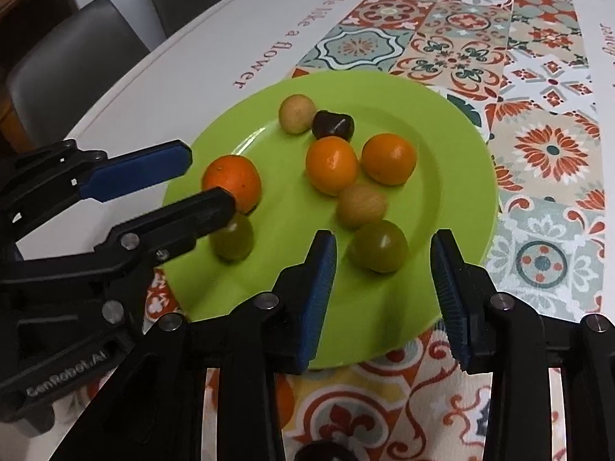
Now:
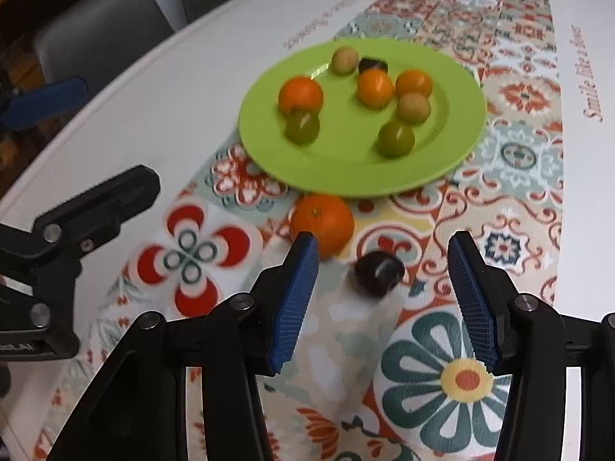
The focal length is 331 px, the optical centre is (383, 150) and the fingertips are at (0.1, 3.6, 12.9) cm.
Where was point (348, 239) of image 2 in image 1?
[294, 406]
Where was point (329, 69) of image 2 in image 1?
[278, 127]
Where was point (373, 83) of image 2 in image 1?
[326, 160]
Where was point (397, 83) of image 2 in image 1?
[364, 154]
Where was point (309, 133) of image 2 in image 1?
[239, 245]
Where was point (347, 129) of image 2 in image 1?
[295, 230]
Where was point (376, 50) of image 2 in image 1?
[344, 91]
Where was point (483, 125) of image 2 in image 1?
[494, 213]
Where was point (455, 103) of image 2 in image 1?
[449, 180]
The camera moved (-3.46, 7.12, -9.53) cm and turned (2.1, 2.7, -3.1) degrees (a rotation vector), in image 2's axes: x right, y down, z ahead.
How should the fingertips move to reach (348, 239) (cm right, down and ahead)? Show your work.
In image 1: (294, 406)
Lens distortion: too large to triangulate
Depth by eye ≈ 19.6 cm
Right of the camera ≈ -2.2 cm
Down from the camera ≈ 5.4 cm
From the fingertips = (right, down, depth) - fingertips = (-2.2, 5.4, 19.6) - (0.1, 3.6, 12.9) = (-2.3, 1.8, 6.7) cm
Between the fingers? no
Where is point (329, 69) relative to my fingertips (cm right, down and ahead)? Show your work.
In image 1: (278, 127)
Lens distortion: small
Without the rotation = (278, 127) rotated by (-2.1, -2.7, 3.1) degrees = (262, 133)
Shift in x = 262 - 329 = -67 px
Pixels from centre = 262 - 383 = -121 px
Depth = (focal length * move right - pixels from centre * move ahead) / shift = (331 * (-3.46) - (-121) * (-9.53)) / (-67) = (-1145.26 - 1153.13) / (-67) = -2298.39 / (-67) = 34.3 cm
Right of the camera ≈ -5.8 cm
Down from the camera ≈ -8.6 cm
From the fingertips = (right, down, depth) - fingertips = (-5.8, -8.6, 34.3) - (0.1, 3.6, 12.9) = (-5.9, -12.2, 21.4) cm
Between the fingers? no
